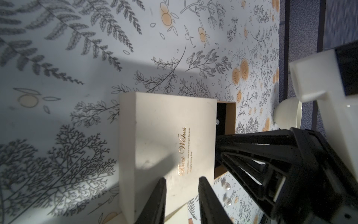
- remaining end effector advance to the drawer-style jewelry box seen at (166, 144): 0.5 inches
